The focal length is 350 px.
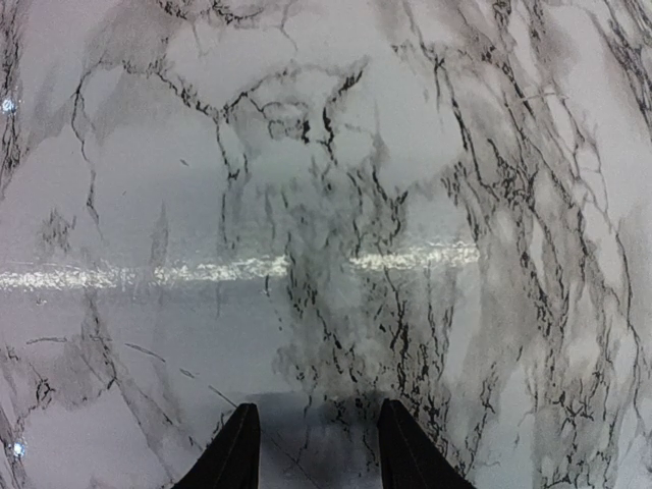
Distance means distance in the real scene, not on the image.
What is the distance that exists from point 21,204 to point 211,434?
106mm

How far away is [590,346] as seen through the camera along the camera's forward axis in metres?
0.095

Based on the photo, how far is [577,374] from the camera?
0.311 ft

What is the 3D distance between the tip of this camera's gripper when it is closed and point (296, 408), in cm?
0.8

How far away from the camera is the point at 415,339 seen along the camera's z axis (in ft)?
0.314

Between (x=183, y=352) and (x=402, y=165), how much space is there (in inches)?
3.31

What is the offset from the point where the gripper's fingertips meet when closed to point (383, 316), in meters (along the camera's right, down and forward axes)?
(0.017, -0.031, 0.002)

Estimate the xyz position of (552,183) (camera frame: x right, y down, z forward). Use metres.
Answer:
(0.077, -0.019, 0.097)

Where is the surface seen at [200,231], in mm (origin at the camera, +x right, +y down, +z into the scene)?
(-33, -3, 97)

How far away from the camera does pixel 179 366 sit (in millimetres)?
95

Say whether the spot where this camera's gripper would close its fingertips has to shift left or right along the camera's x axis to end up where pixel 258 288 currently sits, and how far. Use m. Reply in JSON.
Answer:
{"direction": "left", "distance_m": 0.018}

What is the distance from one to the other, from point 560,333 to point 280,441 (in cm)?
9.7

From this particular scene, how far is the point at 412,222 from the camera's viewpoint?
9.7 centimetres

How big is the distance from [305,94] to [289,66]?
1.1 centimetres

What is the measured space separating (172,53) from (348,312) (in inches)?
3.93

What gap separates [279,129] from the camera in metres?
0.097

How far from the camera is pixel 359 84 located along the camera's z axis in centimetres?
9.8

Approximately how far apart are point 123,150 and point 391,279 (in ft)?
0.299

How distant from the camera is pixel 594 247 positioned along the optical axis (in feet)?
0.316

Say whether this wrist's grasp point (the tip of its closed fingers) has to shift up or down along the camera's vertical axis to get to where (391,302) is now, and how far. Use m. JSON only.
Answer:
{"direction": "up", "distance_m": 0.035}

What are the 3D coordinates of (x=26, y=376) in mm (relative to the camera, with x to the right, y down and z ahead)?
(-111, 51, 95)

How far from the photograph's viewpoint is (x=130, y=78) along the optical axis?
0.098 meters
